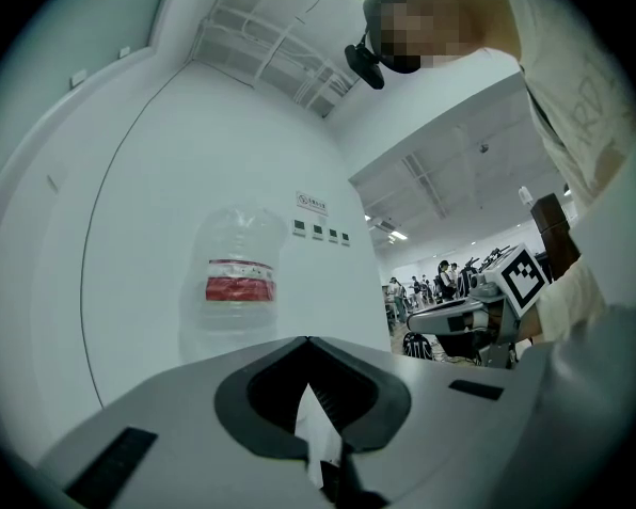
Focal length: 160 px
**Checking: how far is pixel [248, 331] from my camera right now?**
34.9 centimetres

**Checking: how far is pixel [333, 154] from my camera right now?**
158.8 centimetres

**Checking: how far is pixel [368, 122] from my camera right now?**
144.6 centimetres

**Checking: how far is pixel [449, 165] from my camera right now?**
289.8 centimetres

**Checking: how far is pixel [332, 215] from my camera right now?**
118.0 centimetres

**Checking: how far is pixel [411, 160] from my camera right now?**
284.2 centimetres

